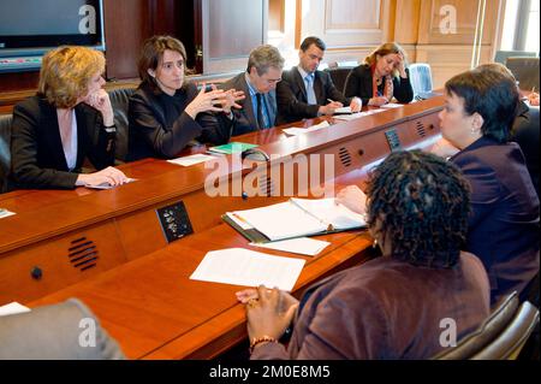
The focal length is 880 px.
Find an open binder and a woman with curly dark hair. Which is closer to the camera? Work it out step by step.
Open binder: pixel (293, 219), depth ≈ 342.6 cm
Woman with curly dark hair: pixel (386, 282), depth ≈ 242.7 cm
Comparison: 242.7 < 342.6
Closer: woman with curly dark hair
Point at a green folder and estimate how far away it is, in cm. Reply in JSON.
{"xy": [232, 148], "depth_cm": 444.0}
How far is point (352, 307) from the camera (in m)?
2.37
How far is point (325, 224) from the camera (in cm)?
337.7
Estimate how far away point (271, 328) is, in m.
2.69
